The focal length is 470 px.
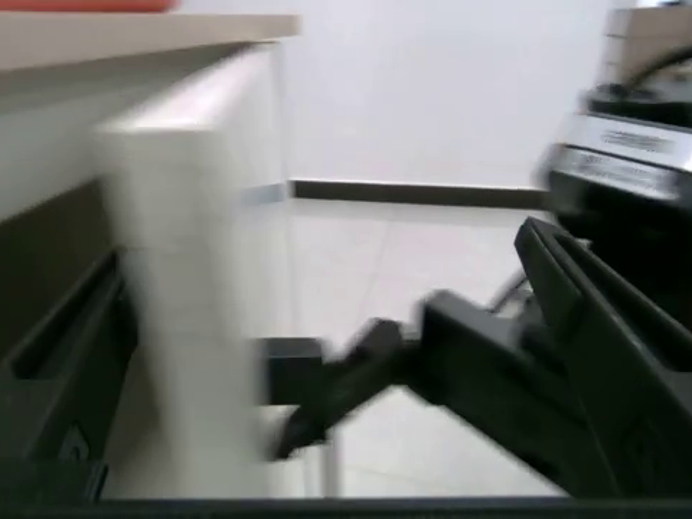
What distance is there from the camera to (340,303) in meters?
1.501

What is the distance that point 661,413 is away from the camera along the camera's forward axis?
7.9 cm

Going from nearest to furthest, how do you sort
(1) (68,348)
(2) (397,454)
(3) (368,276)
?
1. (1) (68,348)
2. (2) (397,454)
3. (3) (368,276)

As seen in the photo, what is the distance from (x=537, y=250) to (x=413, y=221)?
184.6cm

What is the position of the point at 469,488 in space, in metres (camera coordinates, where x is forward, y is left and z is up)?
(0.805, -0.204, -0.383)

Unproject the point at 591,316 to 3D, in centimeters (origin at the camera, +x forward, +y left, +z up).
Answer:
(9.9, -4.9, -1.2)

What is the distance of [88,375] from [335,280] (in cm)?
154.3

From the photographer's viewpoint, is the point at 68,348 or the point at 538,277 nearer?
the point at 68,348

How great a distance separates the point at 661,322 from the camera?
92 millimetres

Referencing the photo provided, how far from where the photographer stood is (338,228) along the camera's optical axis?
1.946 m

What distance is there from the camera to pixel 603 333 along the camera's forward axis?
3.74 inches

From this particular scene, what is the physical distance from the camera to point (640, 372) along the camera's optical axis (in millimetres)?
84

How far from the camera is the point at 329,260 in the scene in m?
1.723

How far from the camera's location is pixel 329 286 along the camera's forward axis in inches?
62.74

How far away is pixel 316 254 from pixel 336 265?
89 mm

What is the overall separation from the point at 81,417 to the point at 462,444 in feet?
2.996

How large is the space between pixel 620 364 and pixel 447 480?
829 mm

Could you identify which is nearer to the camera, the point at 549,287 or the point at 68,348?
the point at 68,348

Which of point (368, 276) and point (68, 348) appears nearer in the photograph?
point (68, 348)

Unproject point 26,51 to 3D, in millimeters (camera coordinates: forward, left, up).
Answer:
(144, 102, 67)

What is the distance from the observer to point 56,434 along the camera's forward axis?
70 mm

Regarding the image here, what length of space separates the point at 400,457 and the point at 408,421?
88 millimetres

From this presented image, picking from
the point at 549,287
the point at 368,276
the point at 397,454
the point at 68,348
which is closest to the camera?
the point at 68,348
